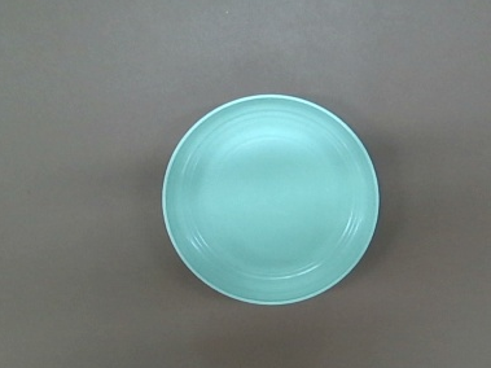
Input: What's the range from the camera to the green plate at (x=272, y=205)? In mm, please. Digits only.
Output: 480
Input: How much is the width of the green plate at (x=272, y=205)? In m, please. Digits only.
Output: 0.195
